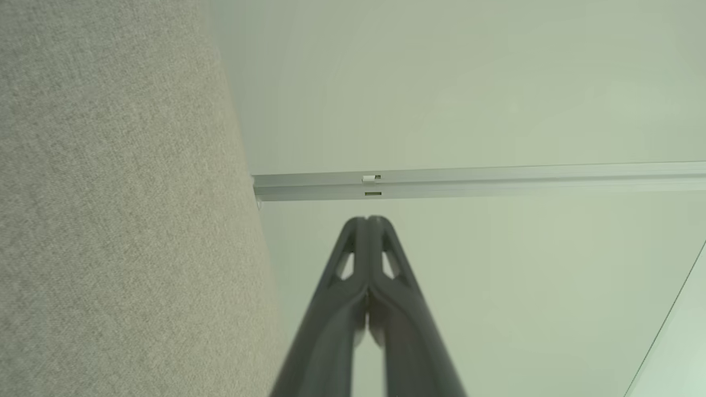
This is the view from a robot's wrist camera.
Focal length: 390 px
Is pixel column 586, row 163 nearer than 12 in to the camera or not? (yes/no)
no
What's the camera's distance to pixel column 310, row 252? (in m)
around 0.840 m
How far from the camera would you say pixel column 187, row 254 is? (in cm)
around 26.3 cm
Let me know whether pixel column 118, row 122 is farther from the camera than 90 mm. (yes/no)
yes
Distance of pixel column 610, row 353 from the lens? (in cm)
around 90.9 cm
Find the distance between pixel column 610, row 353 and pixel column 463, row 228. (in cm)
around 52.0 cm
